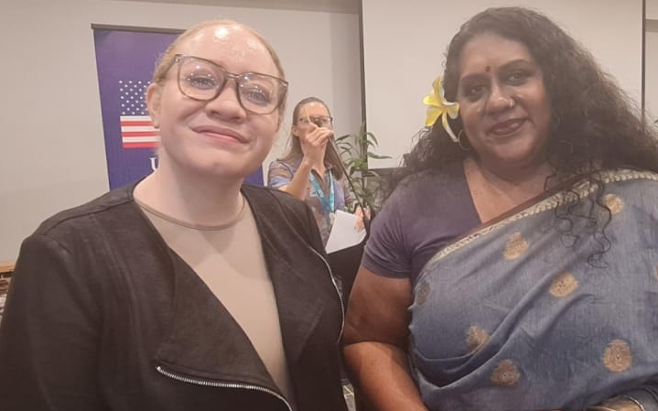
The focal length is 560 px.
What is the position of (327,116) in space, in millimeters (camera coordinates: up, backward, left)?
(438, -2792, 5)

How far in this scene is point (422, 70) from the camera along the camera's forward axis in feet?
15.1

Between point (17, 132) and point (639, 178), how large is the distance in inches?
151

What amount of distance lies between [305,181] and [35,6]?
2.57m

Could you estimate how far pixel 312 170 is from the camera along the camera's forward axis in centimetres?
256

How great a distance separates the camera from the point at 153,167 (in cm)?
408

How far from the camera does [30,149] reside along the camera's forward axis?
12.6 ft

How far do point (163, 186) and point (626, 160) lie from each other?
84 centimetres

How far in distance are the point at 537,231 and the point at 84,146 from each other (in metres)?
3.62

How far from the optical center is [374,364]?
3.57 feet

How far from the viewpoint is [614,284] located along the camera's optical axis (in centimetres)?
92

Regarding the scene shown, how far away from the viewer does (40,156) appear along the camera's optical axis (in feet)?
12.7

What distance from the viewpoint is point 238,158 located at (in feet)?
2.86

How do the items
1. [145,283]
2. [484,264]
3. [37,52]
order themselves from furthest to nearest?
[37,52], [484,264], [145,283]

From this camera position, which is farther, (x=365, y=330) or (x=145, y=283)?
(x=365, y=330)

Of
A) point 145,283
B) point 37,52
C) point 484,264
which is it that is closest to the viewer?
point 145,283

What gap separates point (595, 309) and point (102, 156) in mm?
3729

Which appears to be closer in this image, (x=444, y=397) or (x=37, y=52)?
(x=444, y=397)

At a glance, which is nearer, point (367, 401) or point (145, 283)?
point (145, 283)

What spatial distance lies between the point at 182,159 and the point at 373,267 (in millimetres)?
444

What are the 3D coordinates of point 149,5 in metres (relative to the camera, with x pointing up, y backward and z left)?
(1.40, -4.07, 1.26)

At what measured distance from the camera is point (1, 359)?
0.77m

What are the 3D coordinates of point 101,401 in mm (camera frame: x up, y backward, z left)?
(-269, -792, 312)
